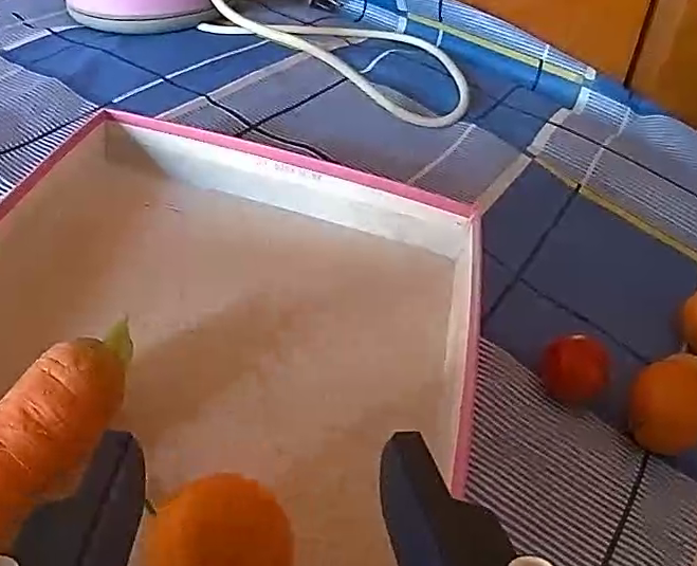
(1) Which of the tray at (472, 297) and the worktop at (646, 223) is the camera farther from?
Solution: worktop
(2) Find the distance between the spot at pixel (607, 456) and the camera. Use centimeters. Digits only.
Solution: 24
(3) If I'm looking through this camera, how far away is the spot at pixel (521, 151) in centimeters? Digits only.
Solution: 39
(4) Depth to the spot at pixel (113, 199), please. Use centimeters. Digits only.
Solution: 29
